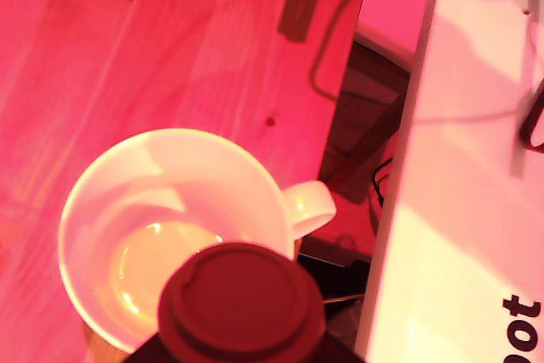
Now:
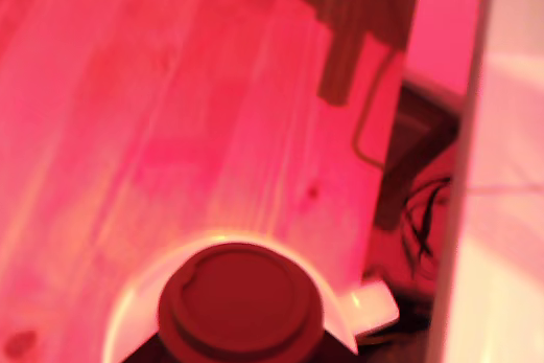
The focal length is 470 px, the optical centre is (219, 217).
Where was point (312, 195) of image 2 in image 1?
[269, 123]
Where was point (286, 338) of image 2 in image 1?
on the gripper
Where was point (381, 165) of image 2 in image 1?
[335, 99]
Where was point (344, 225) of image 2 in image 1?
[298, 152]
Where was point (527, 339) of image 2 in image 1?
[461, 254]
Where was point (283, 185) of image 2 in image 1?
[242, 114]
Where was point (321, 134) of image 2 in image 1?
[279, 67]
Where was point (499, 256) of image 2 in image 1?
[439, 180]
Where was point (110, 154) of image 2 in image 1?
[73, 78]
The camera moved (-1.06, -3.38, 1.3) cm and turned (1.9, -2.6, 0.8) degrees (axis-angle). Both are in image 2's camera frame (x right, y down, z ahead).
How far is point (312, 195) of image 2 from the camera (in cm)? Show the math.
In image 1: (269, 123)
Lens distortion: small
Without the rotation = (269, 123) rotated by (-1.9, 2.6, -0.8) degrees = (289, 138)
Shift in y = 138 - 195 = -57 px
Pixels from centre = 138 - 217 = -79 px
Depth = (focal length * move down - pixels from centre * move ahead) / shift = (470 * (-3.38) - (-79) * 1.3) / (-57) = (-1588.6 - (-102.7)) / (-57) = -1485.9 / (-57) = 26.1 cm
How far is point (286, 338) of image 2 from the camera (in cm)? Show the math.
In image 1: it moves with the camera, so can't triangulate
Depth ~ 8.2 cm
